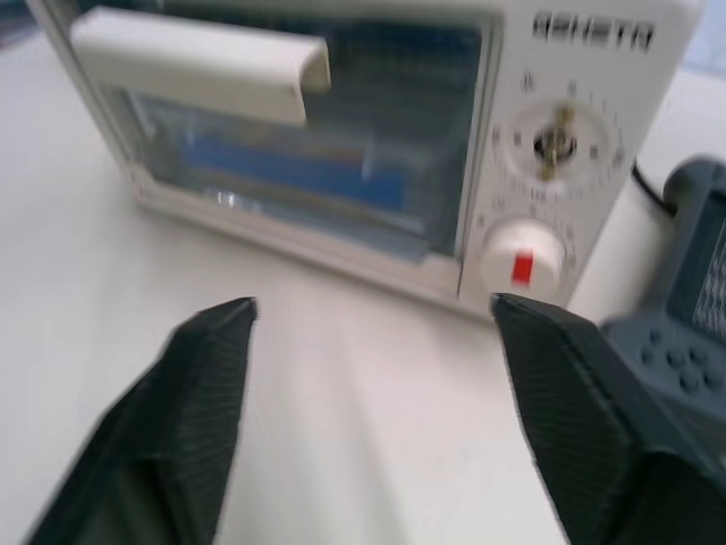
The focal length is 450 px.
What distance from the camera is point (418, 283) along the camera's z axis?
0.27 metres

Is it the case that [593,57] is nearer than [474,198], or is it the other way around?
[593,57]

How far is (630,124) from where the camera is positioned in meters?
0.15

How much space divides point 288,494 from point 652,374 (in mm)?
186

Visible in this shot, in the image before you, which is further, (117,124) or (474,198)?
(117,124)

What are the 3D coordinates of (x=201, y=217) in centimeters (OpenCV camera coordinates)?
(-11.4, -3.9, 33.0)

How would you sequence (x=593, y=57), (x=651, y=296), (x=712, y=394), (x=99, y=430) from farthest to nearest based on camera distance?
1. (x=651, y=296)
2. (x=712, y=394)
3. (x=593, y=57)
4. (x=99, y=430)

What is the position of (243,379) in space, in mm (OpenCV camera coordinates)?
(-23, 22, 91)

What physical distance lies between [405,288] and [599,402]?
0.702 feet

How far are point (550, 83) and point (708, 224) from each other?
7.56 inches

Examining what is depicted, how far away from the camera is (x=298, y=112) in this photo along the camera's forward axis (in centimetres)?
19.1

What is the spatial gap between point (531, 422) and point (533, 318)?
1.9 cm

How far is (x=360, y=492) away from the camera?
0.711 feet

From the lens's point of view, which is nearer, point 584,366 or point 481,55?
point 584,366

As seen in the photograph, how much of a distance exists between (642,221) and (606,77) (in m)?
0.21

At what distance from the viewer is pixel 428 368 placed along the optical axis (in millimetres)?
259

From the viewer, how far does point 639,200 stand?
0.34m

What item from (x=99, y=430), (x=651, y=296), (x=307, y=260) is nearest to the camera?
(x=99, y=430)

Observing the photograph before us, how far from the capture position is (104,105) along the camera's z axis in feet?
0.93

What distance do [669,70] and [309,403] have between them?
0.22 metres

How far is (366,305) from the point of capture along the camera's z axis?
0.29 metres

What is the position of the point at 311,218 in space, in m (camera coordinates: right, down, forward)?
(-0.029, -0.034, 0.295)

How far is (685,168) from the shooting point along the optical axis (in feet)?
1.01
